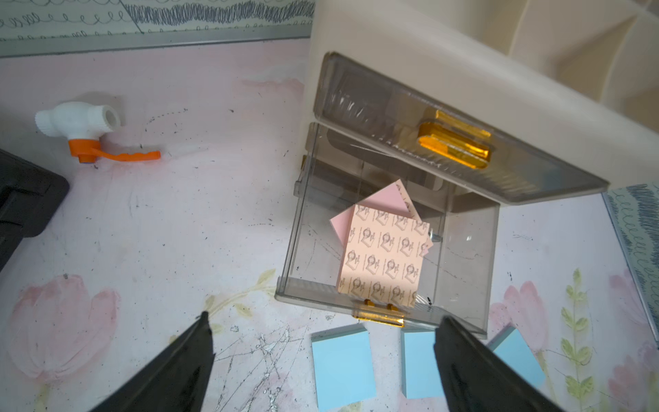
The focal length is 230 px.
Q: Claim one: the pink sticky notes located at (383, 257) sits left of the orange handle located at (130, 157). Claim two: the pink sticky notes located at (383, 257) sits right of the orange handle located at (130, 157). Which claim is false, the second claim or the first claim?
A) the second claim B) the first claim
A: B
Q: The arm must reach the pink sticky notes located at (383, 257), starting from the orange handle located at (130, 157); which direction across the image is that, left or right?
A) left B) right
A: B
